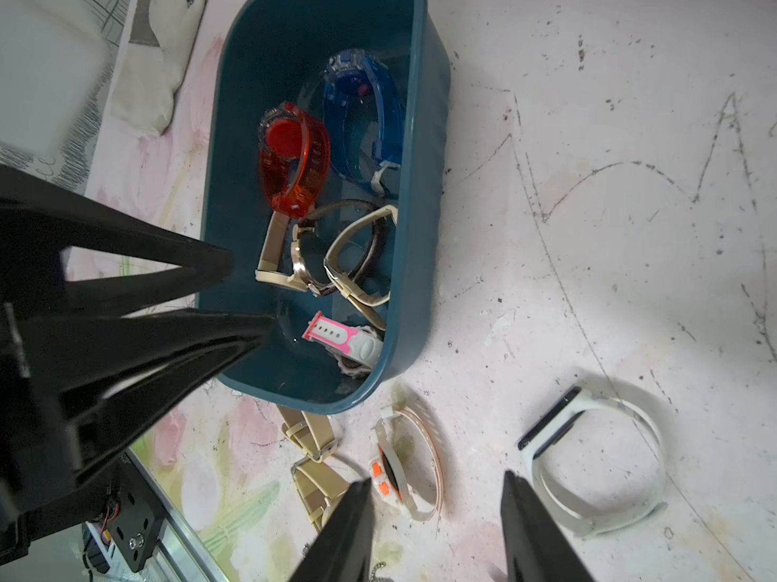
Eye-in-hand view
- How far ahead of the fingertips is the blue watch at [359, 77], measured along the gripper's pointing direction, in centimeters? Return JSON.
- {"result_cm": 21.2}
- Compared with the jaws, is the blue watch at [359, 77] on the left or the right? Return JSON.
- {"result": "left"}
